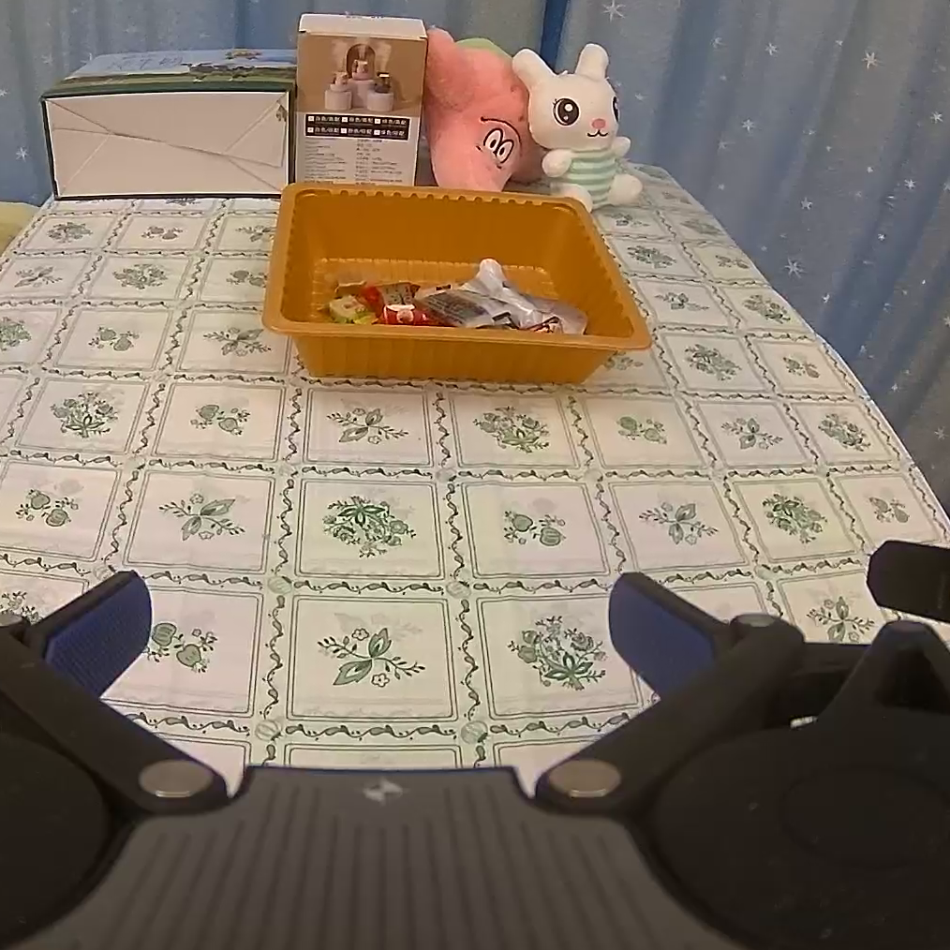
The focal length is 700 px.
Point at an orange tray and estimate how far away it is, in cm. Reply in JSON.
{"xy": [447, 356], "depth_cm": 48.7}
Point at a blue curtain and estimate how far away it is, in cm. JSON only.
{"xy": [822, 51], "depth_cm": 76.1}
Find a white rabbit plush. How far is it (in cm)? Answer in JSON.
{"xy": [578, 122], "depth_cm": 67.2}
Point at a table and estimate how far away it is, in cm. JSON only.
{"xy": [363, 473], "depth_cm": 44.3}
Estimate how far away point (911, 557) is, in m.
0.147
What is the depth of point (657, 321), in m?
0.596
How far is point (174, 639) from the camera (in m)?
0.344
